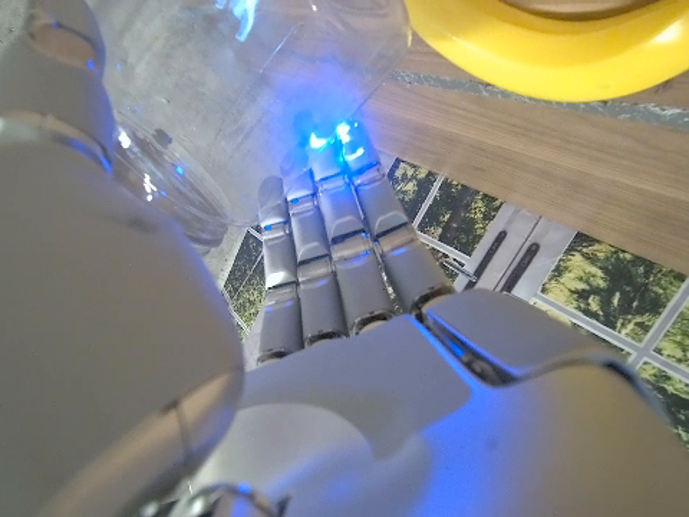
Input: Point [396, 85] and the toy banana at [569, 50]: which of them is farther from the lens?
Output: Point [396, 85] lies farther out.
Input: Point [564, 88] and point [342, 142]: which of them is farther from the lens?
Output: Point [564, 88] lies farther out.
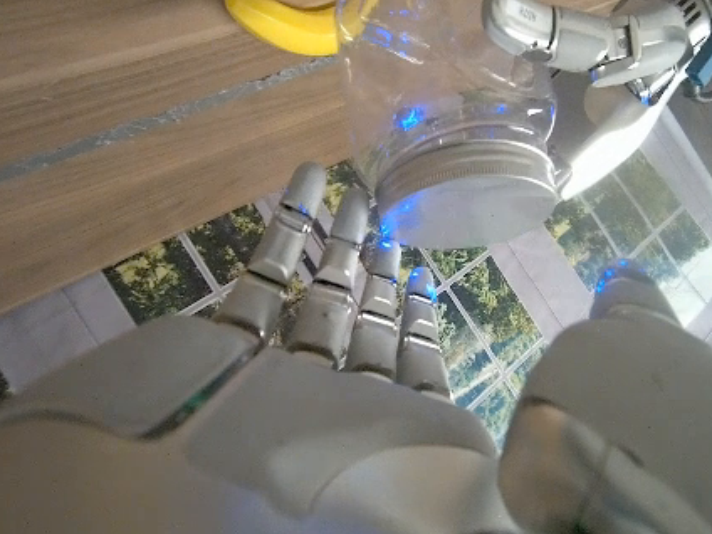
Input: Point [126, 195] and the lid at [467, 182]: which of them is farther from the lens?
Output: Point [126, 195] lies farther out.
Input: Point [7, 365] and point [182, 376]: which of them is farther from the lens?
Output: Point [7, 365] lies farther out.
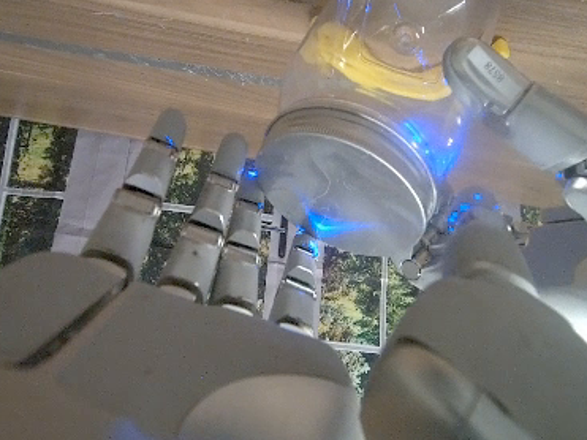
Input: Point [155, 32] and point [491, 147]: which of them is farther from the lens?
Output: Point [491, 147] lies farther out.
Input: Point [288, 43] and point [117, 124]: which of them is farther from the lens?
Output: Point [117, 124] lies farther out.
